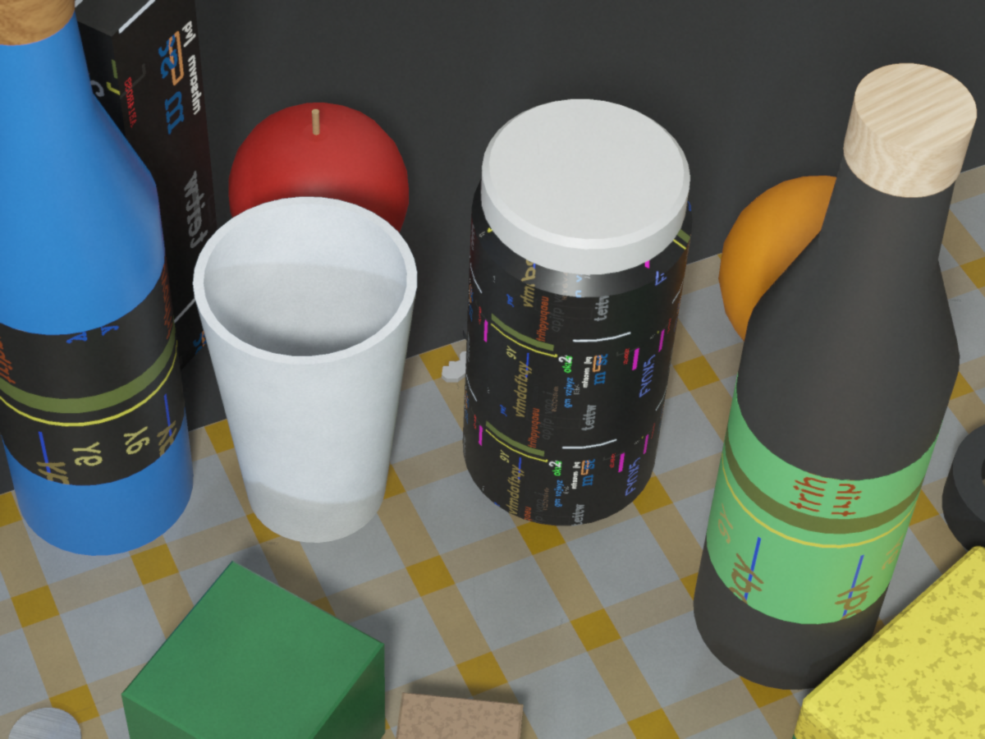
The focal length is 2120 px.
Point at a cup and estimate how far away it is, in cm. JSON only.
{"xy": [314, 404], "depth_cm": 64.0}
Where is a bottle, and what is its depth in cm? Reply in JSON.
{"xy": [839, 397], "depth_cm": 57.1}
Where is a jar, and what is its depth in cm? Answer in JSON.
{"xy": [573, 309], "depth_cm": 62.5}
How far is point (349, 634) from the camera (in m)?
0.63
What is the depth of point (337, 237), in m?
0.67
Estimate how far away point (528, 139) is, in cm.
63.3
